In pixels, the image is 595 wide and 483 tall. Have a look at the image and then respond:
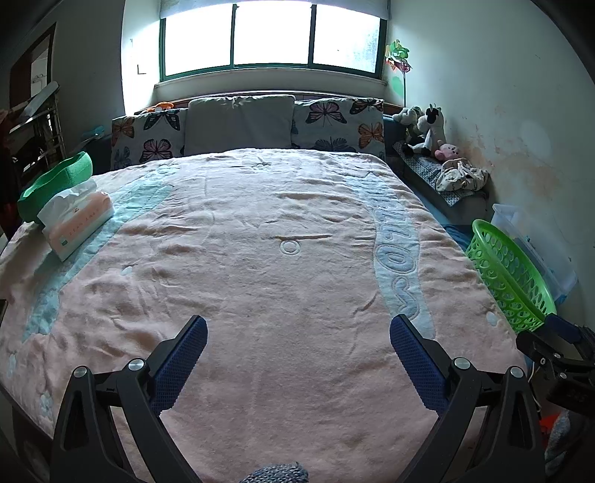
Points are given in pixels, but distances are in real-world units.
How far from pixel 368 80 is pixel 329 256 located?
208.8 cm

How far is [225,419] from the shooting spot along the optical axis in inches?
5.56

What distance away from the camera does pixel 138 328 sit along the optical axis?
0.623 feet

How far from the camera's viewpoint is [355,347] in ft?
0.64

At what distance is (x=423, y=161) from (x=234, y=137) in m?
1.06

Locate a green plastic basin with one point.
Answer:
(56, 180)

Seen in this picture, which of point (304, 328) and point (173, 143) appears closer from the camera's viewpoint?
point (304, 328)

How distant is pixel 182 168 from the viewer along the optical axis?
0.49 metres

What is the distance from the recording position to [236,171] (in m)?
0.47

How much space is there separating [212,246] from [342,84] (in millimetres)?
2002

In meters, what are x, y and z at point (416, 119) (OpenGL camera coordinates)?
(0.764, 0.851, -1.127)

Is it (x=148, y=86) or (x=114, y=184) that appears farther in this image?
(x=148, y=86)

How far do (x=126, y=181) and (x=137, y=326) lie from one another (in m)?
0.46

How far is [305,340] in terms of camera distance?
0.20 m

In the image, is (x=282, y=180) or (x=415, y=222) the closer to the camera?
(x=415, y=222)

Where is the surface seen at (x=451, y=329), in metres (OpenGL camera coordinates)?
(0.178, -0.088, -0.209)

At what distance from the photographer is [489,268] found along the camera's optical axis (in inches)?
10.42

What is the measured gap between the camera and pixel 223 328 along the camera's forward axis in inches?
8.06
